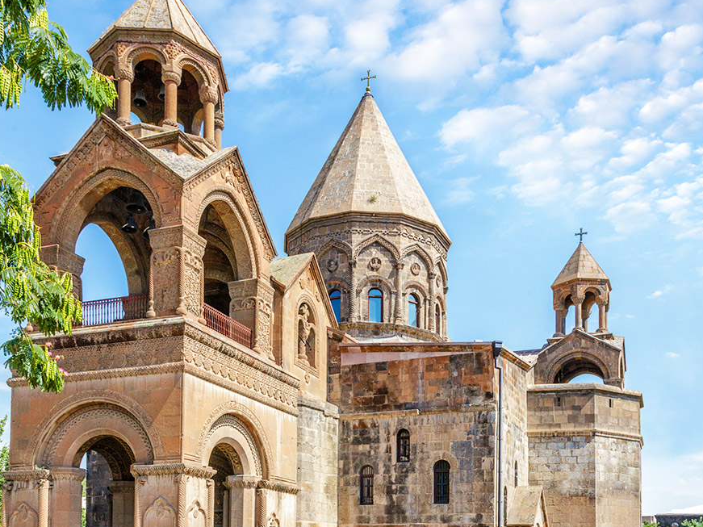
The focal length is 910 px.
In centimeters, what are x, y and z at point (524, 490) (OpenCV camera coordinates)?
(464, 609, 2424)

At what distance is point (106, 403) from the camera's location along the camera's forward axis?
1788 centimetres

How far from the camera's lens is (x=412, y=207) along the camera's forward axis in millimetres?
29988

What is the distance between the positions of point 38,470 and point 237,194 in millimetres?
7095

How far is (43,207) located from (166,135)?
2989 millimetres

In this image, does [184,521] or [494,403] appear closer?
[184,521]

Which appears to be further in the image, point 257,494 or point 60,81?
point 257,494

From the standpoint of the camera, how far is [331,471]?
23441 mm

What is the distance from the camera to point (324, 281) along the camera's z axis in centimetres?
2901

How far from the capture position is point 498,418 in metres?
22.8

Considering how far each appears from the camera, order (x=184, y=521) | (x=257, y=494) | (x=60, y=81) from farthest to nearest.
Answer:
(x=257, y=494) → (x=184, y=521) → (x=60, y=81)

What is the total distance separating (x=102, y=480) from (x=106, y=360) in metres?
6.03

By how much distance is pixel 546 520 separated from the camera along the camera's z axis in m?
25.4

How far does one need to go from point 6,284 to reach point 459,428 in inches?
652

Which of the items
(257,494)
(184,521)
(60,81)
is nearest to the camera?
(60,81)

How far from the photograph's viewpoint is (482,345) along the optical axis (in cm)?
2327

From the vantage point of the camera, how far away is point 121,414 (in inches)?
699

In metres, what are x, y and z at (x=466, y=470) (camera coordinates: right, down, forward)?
(2.89, 5.19, 22.64)

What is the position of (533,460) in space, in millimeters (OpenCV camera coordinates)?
(5336, 5786, 26520)

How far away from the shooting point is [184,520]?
16.8 meters

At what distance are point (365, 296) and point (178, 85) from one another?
1010 centimetres

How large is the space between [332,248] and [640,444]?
11.4 m

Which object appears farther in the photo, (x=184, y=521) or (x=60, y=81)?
(x=184, y=521)
